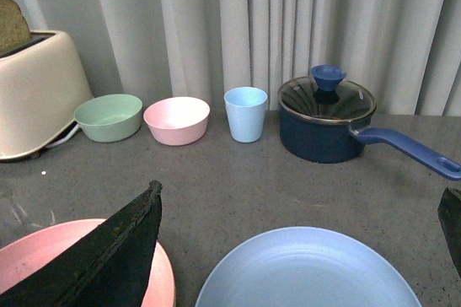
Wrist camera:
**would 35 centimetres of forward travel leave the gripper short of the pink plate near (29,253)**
no

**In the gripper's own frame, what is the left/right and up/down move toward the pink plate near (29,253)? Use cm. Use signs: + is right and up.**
[-27.4, -23.9]

